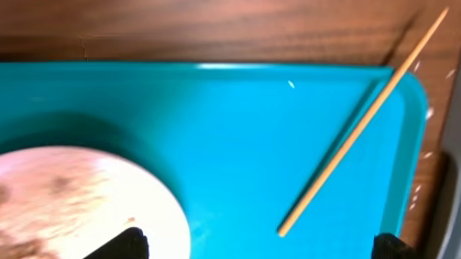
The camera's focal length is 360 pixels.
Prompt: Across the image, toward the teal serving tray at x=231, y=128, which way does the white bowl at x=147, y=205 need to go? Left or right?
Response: right

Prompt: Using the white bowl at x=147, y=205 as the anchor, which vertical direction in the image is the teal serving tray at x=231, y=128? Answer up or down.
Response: up

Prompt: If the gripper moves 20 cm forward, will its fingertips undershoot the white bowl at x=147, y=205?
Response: no

